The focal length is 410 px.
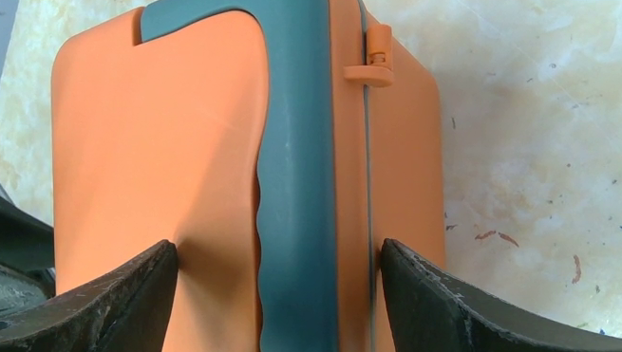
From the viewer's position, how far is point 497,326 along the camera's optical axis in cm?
7.5

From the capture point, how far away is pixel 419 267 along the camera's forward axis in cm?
11.6

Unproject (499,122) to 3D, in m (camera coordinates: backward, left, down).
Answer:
(-0.234, -0.105, -0.029)

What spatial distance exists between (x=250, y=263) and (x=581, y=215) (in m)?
0.180

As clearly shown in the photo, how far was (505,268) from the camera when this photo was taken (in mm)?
230

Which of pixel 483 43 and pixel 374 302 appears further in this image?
pixel 483 43

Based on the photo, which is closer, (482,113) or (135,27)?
(135,27)

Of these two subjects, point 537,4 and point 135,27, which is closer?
point 135,27

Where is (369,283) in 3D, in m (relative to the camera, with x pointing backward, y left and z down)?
(-0.132, -0.019, 0.035)

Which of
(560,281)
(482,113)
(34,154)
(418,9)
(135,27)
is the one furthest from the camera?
(34,154)

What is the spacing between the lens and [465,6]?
0.804 ft

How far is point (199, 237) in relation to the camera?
137 millimetres

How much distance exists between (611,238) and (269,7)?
198 mm

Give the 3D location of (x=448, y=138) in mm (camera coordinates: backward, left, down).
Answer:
(-248, -81, -22)

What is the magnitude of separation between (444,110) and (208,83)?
0.526 ft

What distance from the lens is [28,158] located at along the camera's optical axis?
20.33 inches

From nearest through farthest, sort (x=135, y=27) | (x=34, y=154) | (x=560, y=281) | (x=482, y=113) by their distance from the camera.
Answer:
1. (x=135, y=27)
2. (x=560, y=281)
3. (x=482, y=113)
4. (x=34, y=154)

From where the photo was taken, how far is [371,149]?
0.457ft

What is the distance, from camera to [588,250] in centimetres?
21.1

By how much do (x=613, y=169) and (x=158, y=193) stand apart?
0.700 feet

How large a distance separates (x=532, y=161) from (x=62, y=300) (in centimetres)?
22.5

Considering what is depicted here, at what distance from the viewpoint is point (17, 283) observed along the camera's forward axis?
18.4cm
